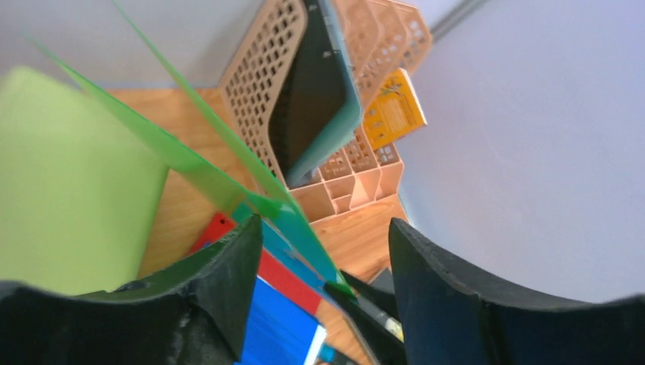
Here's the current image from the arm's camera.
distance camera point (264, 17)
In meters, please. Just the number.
0.494
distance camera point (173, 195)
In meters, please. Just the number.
0.519
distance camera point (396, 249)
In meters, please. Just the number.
0.135
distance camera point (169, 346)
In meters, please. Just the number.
0.062
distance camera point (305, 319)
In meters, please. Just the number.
0.547
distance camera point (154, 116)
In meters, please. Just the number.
0.548
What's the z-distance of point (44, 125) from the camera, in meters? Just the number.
0.284
